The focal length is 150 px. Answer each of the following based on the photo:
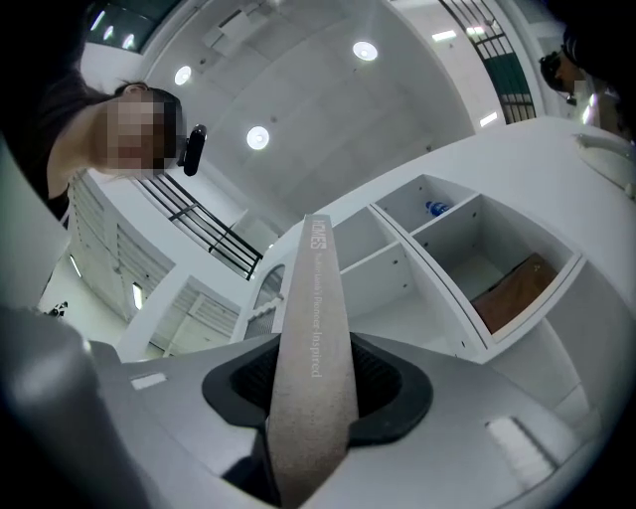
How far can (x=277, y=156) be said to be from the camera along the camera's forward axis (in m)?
3.30

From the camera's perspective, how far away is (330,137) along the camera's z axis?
303.0cm

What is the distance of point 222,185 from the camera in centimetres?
338.1

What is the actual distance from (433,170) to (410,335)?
1.24 metres

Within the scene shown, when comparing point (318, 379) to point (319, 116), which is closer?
point (318, 379)

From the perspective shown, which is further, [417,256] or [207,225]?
[207,225]

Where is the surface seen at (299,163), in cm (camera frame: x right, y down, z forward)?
(-45.4, -237.0, 343.2)

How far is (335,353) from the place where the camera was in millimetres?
90

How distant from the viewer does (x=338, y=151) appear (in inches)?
126.67

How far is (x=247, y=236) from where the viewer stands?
3.75 metres

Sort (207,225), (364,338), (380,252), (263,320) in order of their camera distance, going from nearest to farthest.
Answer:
(364,338), (380,252), (263,320), (207,225)

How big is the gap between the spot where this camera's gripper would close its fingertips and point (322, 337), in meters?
0.01

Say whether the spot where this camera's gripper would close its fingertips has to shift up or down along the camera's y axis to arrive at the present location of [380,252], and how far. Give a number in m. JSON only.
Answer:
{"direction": "up", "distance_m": 0.068}

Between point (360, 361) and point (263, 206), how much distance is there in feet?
14.09

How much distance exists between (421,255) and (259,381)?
38.0 centimetres

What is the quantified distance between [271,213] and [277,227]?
0.47 metres

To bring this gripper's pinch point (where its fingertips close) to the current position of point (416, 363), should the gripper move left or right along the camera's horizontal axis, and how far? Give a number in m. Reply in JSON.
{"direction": "right", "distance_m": 0.056}

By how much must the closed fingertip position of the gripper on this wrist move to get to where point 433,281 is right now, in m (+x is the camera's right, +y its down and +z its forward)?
(0.244, -0.003, 0.154)

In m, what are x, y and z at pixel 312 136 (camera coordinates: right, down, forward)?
(-0.121, -2.881, 3.031)

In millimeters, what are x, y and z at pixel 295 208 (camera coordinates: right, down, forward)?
(-622, -1386, 4119)

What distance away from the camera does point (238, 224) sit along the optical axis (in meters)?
3.62

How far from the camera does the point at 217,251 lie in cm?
235.9

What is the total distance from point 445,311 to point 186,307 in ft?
11.55

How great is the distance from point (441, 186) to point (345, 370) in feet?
2.31

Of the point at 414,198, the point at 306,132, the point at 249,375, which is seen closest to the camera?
the point at 249,375

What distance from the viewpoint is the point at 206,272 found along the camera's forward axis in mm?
1734
